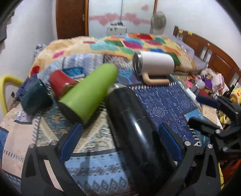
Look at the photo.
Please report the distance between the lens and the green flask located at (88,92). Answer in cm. Roughly 16.0 cm
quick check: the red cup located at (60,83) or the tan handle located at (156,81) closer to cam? The red cup
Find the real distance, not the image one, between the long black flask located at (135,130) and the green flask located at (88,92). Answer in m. Roughly 0.103 m
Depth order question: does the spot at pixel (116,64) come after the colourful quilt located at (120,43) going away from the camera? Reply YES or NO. NO
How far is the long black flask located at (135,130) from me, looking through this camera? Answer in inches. Roughly 4.3 in
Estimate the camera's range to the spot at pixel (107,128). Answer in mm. Roughly 170 mm
